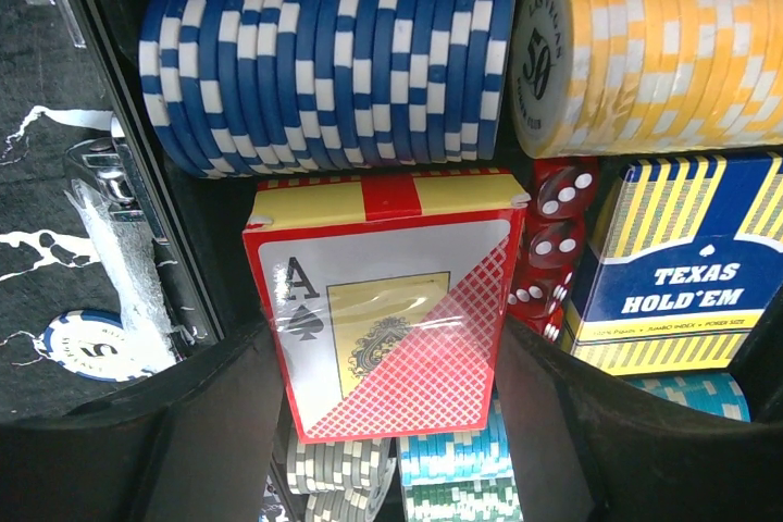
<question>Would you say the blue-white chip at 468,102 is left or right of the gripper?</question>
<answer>Right</answer>
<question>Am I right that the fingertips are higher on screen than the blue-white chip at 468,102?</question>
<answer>No</answer>
